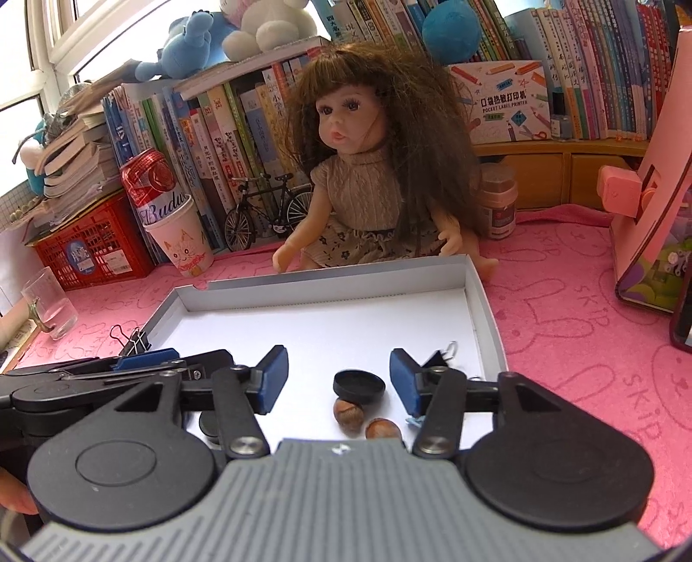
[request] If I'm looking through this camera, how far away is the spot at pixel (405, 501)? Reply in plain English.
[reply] It's 1.6 inches away.
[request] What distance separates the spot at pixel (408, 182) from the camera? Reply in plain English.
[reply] The depth is 10.7 inches.
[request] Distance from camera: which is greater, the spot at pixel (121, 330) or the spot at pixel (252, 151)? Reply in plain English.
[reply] The spot at pixel (252, 151) is deeper.
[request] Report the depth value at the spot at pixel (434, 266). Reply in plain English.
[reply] Around 10.2 inches.
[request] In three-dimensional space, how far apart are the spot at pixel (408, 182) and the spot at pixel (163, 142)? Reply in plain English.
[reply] Just about 14.1 inches.
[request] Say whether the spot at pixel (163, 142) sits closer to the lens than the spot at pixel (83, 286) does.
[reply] yes
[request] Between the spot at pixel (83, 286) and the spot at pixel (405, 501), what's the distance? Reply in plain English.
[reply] ~29.4 inches
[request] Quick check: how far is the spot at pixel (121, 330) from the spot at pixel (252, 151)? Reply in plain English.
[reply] Straight line: 11.8 inches.
